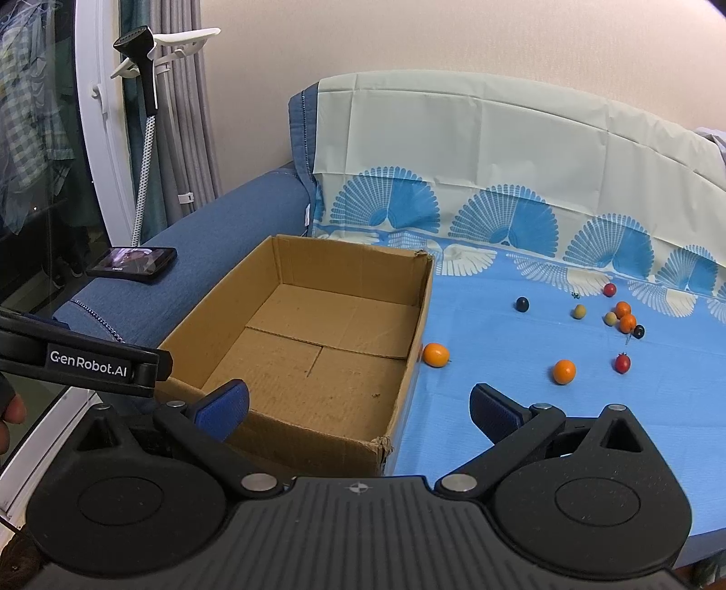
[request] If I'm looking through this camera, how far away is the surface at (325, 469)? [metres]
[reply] 0.302
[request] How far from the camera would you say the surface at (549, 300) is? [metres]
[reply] 0.614
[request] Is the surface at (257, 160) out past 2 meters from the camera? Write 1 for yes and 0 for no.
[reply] 0
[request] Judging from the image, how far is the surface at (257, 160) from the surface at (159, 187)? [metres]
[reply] 0.355
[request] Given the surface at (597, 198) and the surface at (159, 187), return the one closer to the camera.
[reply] surface at (597, 198)
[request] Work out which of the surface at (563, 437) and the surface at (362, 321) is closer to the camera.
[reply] surface at (563, 437)
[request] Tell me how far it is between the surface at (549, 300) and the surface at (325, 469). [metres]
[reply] 0.548
